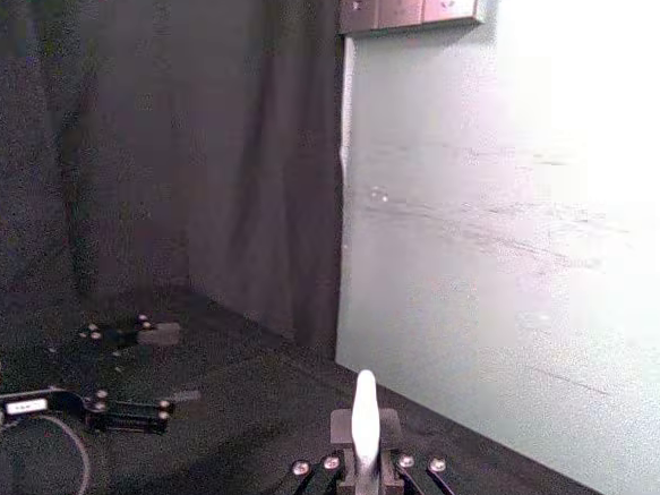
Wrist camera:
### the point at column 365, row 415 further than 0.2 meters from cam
No.

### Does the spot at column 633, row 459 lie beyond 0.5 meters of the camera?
Yes.

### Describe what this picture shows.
A robot gripper holds a slim white object upright over a black surface, with dark curtains behind, a pale, scuffed panel on the right and another black robot arm on the left.

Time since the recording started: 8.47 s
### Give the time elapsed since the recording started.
8.47 s

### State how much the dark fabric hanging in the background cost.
Can't tell from the photo.

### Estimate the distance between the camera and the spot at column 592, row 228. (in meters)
0.642

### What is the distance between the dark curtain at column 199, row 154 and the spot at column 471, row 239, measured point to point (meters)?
0.509

